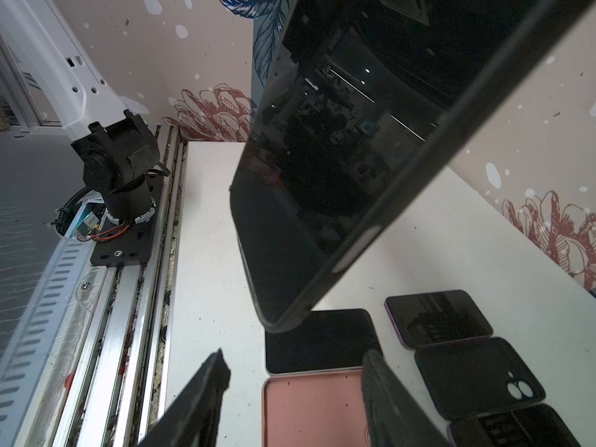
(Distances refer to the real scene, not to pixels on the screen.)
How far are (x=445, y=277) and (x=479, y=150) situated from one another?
0.411 m

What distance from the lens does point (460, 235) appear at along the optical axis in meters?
0.524

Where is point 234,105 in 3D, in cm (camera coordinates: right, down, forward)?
(-16.5, -28.7, 64.8)

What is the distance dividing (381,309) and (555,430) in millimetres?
214

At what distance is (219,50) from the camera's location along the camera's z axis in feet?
1.849

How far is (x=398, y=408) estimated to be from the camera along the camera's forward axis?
6.6 cm

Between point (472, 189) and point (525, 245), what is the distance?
7.15 inches

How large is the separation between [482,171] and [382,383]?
75.5 centimetres

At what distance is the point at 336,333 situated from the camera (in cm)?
33.1

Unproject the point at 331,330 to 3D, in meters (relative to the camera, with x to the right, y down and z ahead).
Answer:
(0.044, 0.131, 0.333)

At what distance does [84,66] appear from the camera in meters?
0.285

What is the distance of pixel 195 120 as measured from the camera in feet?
2.123

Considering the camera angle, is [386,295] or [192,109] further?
[192,109]

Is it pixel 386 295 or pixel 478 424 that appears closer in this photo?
pixel 478 424

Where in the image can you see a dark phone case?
[364,244]

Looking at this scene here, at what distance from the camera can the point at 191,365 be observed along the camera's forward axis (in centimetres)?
28.7

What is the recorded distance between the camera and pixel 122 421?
9.69 inches

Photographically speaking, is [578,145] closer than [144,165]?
No
